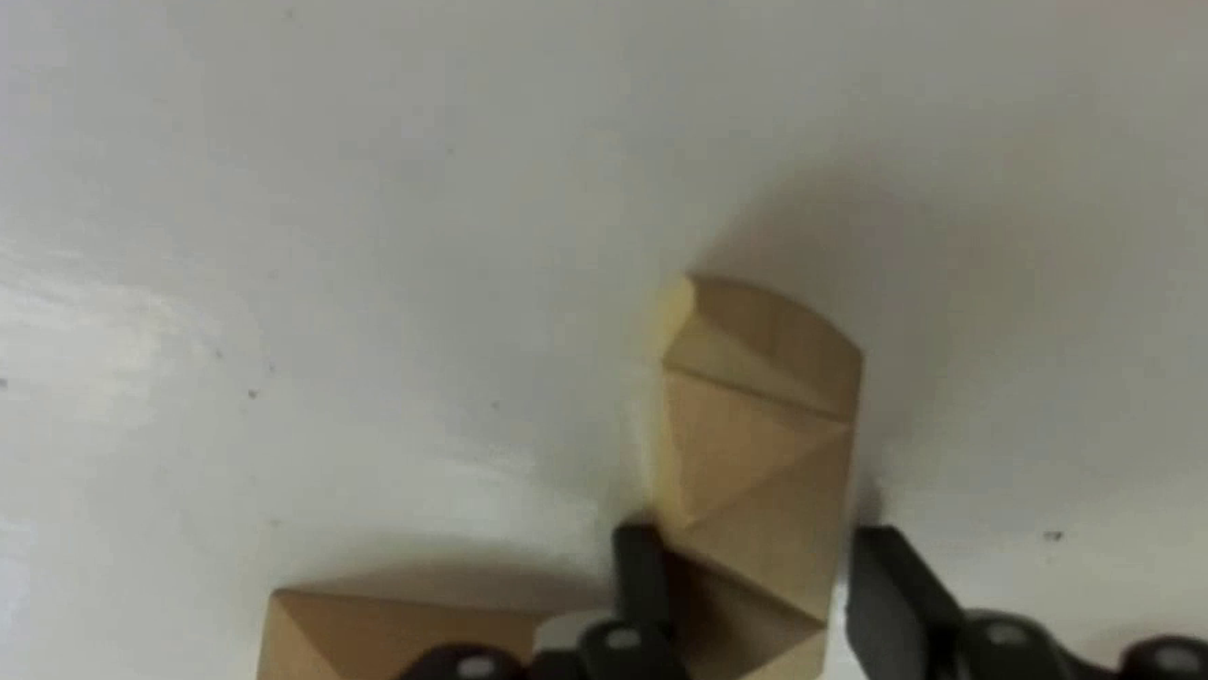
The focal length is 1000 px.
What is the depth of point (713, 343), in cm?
13.8
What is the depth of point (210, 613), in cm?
17.0
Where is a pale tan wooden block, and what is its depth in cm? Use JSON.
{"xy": [743, 336], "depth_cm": 13.5}
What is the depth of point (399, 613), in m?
0.168
